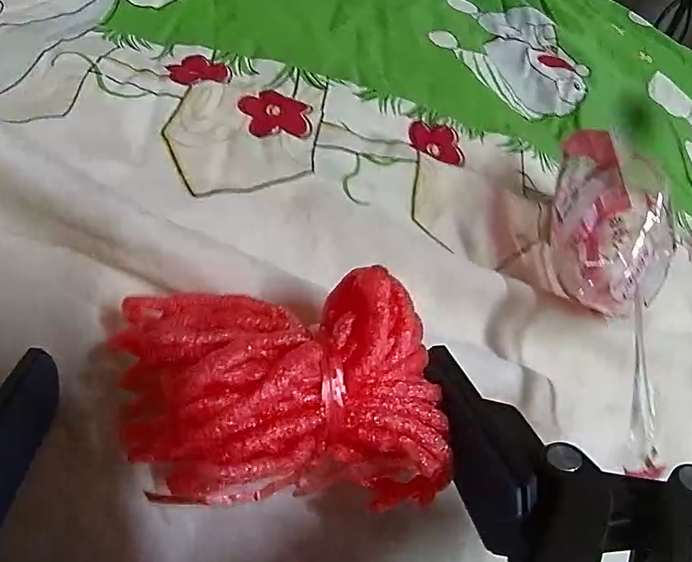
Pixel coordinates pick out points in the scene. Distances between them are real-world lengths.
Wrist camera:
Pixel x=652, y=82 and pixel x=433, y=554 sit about 431 millimeters from each other.
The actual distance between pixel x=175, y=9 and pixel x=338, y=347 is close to 195 millimeters.
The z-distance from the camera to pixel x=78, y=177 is 123 millimeters.
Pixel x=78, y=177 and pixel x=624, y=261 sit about 161 millimeters from each other.
